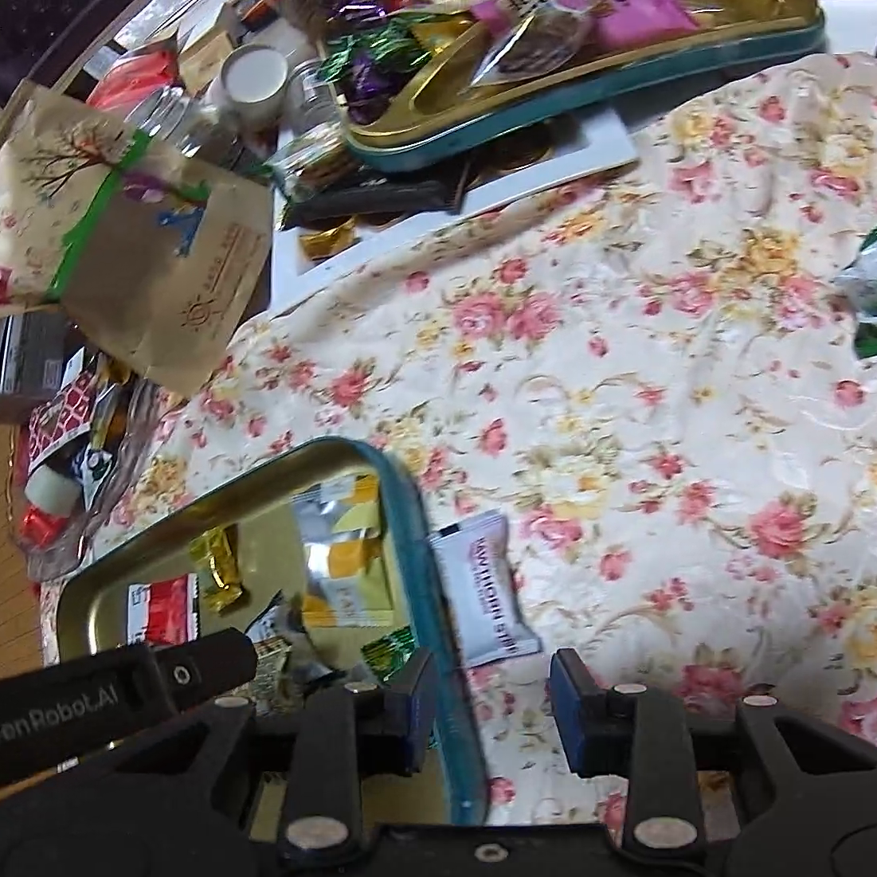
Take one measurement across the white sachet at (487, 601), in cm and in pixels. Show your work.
Actual size ≈ 6.5 cm
Endpoints: (466, 519), (502, 660)
Apparent size = √((502 - 466)² + (660 - 519)²) = 146 px
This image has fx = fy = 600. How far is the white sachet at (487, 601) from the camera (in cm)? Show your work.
Depth = focal length × actual size / apparent size = 600 × 6.5 / 146 = 26.7 cm
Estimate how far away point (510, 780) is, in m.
0.24
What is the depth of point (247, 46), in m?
0.30
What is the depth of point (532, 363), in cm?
27.6
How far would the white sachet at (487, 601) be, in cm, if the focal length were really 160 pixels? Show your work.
Depth = focal length × actual size / apparent size = 160 × 6.5 / 146 = 7.1 cm
